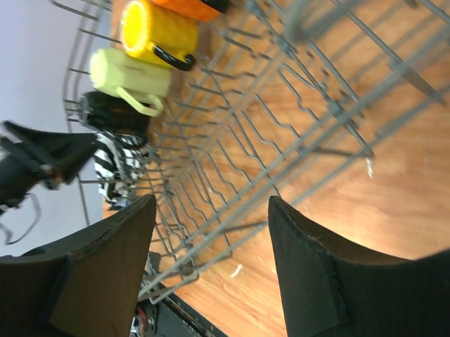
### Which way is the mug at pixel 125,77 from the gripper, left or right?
Left.

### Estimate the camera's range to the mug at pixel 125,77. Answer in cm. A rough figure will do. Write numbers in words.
Forty-three centimetres.

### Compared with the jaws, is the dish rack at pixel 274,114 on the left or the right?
Right.

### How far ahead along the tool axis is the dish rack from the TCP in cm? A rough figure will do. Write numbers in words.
Twenty-one centimetres.

